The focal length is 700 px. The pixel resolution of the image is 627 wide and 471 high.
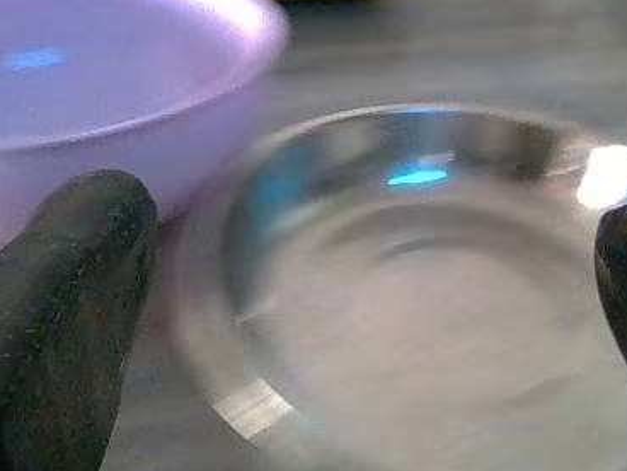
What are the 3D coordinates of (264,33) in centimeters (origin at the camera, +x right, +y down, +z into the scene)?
(-1.5, -6.5, 21.7)

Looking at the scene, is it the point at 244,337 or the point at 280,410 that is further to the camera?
the point at 244,337

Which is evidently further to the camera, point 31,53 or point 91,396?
point 31,53

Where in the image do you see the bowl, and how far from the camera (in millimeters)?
(447, 296), 210 millimeters

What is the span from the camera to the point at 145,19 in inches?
10.10

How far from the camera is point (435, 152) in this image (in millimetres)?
238

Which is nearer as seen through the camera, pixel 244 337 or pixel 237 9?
pixel 244 337

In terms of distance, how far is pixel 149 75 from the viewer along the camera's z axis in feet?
0.827

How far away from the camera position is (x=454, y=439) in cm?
17.0

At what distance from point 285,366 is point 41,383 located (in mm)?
119

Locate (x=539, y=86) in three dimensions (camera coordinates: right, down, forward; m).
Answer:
(0.108, -0.071, 0.323)

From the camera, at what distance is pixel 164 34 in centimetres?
25.3

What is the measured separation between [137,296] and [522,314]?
0.137m

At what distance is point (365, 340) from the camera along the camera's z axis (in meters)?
0.196

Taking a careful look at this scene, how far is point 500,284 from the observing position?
212 mm

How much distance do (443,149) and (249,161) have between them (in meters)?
0.070

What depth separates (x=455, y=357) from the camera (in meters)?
0.192

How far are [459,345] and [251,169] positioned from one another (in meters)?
0.080
